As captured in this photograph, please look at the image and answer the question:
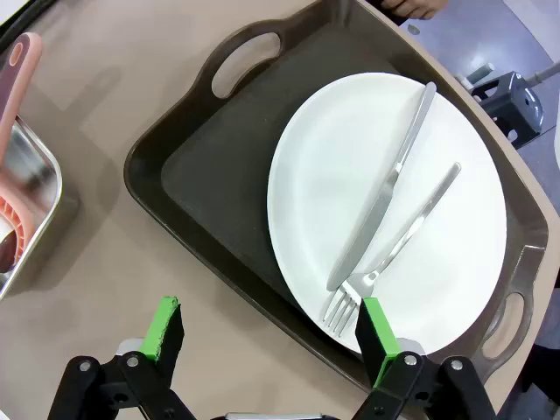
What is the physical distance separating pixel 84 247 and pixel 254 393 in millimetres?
180

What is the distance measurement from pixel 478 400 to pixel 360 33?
1.102 ft

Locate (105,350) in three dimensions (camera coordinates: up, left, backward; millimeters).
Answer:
(-109, 141, -210)

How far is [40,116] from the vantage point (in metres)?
0.22

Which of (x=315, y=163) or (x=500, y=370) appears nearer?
(x=315, y=163)

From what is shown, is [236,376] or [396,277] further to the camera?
[396,277]

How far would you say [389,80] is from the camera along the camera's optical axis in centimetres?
27.6

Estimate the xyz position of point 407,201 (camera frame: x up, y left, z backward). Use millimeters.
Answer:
(12, -116, -279)

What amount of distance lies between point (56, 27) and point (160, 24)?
121mm

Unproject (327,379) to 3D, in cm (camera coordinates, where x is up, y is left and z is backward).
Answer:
(-14.1, -3.9, -24.5)

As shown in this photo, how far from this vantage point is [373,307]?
0.405ft

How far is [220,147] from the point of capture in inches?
9.81

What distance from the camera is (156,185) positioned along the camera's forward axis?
23.2cm

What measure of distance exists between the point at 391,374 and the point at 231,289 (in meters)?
0.17

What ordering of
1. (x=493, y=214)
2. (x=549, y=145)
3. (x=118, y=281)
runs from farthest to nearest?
(x=549, y=145) → (x=493, y=214) → (x=118, y=281)

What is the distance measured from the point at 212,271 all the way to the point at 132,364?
12.9cm

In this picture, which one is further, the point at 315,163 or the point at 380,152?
the point at 380,152

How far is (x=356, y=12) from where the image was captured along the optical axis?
11.25 inches

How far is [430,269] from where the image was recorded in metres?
0.27

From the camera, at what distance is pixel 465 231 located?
28.4 centimetres

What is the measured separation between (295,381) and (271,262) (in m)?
0.10

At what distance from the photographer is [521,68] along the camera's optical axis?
153.4 cm

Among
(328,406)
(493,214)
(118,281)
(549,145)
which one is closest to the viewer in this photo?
(118,281)
